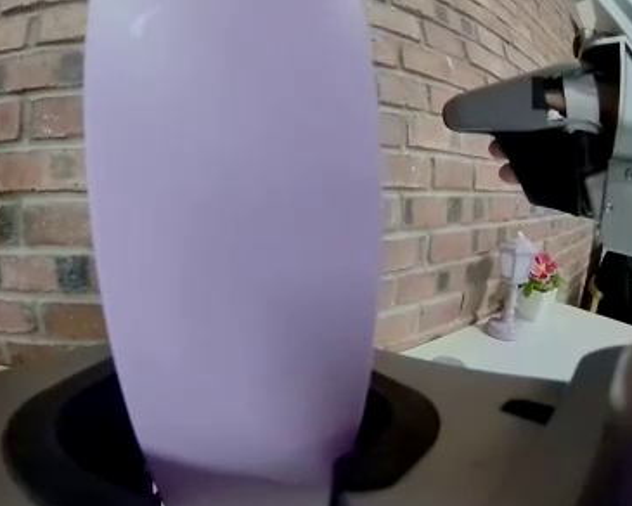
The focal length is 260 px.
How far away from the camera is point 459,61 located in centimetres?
39.7

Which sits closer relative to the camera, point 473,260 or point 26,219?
point 26,219

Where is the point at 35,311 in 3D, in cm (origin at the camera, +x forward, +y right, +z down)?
(19.0, -30.8, 8.5)

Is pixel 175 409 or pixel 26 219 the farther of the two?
pixel 26 219

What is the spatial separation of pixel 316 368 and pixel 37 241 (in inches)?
12.21

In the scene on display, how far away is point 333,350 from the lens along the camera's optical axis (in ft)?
0.248

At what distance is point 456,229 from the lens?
1.493 feet

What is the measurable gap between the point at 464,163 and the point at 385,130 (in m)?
0.191

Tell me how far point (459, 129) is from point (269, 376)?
0.201 m

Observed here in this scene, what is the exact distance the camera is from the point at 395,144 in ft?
1.168

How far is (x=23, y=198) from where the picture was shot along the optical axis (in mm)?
159

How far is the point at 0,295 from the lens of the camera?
0.164m

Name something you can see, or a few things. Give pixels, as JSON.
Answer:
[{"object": "folder", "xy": [236, 165]}]

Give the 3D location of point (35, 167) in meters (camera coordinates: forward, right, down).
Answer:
(0.159, -0.284, -0.080)

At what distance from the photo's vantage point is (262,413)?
7.1 centimetres

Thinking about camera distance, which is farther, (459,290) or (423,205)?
(459,290)

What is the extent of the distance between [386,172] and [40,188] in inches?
16.89

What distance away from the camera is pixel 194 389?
6.2 centimetres
